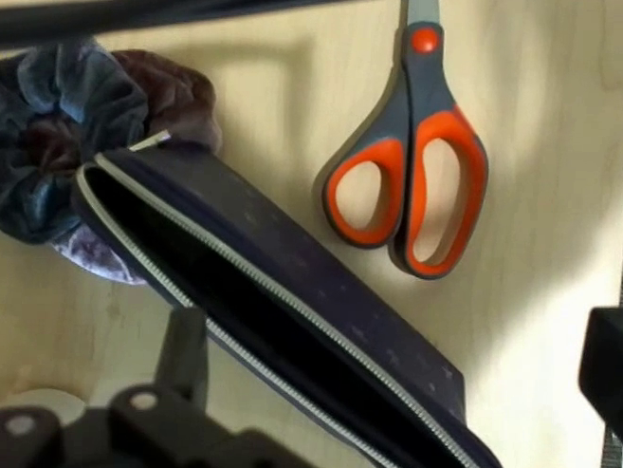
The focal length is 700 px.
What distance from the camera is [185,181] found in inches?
8.99

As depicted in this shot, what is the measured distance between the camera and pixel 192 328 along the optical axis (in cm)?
14.3

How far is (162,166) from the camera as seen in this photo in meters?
0.232

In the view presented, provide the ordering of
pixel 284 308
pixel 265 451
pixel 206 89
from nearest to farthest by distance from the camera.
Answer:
pixel 265 451 < pixel 284 308 < pixel 206 89

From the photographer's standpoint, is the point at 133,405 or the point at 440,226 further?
the point at 440,226

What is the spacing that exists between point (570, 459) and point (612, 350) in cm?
21.7

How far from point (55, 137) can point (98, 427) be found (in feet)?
0.806

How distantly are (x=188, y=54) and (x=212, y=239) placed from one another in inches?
6.60

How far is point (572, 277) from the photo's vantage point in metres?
0.342

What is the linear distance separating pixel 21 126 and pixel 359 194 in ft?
0.537

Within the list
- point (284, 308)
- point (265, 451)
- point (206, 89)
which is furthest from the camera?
point (206, 89)

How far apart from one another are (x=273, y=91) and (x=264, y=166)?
0.037m

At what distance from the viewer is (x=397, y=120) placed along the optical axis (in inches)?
13.13

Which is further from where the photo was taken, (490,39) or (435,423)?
(490,39)

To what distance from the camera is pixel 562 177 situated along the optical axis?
1.125 feet

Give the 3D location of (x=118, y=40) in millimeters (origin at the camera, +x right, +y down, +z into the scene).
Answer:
(-97, -96, 346)

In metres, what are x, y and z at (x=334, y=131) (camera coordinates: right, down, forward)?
(0.011, -0.050, 0.345)

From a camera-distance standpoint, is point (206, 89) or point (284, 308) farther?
point (206, 89)

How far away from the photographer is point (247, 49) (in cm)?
34.5

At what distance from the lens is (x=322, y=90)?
1.132 feet

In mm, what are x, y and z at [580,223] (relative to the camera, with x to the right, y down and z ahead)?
(128, -5, 343)

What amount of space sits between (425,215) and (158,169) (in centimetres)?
15.2

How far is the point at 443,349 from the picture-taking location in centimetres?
34.3
